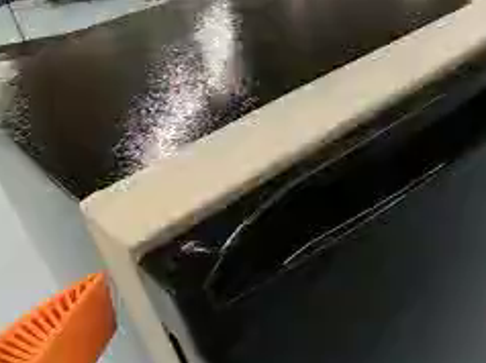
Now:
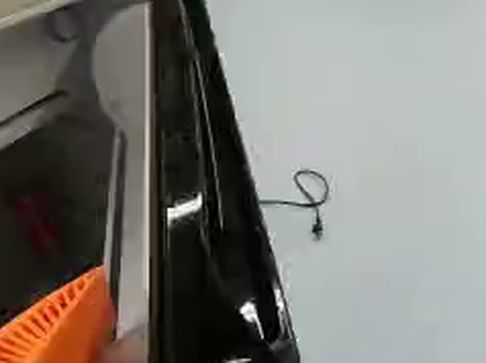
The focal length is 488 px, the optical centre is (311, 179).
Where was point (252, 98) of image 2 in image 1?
out of view
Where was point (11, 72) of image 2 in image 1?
hidden
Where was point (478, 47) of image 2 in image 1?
out of view
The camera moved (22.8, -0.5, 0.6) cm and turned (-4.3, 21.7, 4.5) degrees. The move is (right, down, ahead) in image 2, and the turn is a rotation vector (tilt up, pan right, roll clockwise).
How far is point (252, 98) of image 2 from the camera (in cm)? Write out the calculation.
Match in image 1: out of view, so can't triangulate
Depth by eye ≈ 189.2 cm
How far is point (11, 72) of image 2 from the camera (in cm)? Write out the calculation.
Match in image 1: hidden, so can't triangulate
Depth by eye ≈ 45.9 cm
